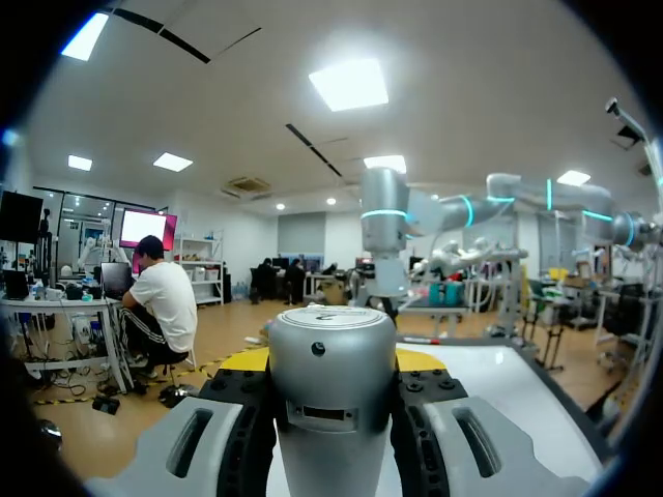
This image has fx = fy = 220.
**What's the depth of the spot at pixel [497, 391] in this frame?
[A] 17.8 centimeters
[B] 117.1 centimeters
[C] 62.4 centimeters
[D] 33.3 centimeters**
D

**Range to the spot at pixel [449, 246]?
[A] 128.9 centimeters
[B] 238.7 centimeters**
B

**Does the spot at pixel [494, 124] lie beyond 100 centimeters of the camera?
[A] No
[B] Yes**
B

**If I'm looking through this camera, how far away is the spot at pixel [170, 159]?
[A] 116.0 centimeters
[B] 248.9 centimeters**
B

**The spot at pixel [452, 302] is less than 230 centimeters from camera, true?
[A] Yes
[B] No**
A

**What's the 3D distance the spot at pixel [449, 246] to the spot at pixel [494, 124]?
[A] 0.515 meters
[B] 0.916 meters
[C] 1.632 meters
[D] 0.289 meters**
C

